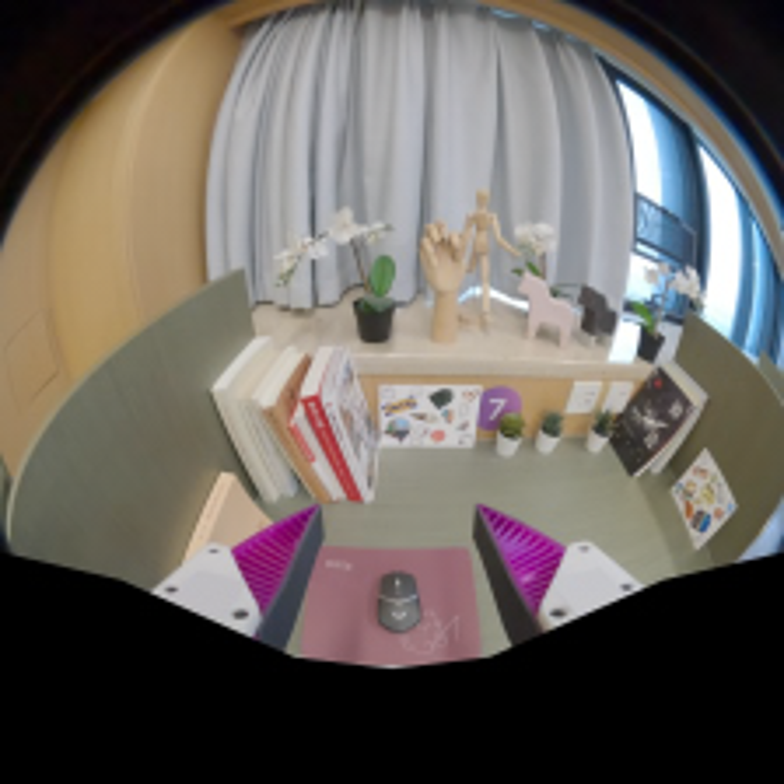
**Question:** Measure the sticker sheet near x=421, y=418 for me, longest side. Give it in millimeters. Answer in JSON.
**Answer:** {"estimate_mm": 211}

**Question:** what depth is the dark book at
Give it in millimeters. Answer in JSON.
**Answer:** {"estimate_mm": 577}

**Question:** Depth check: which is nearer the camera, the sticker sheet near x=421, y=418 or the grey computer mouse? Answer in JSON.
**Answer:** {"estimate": "grey computer mouse"}

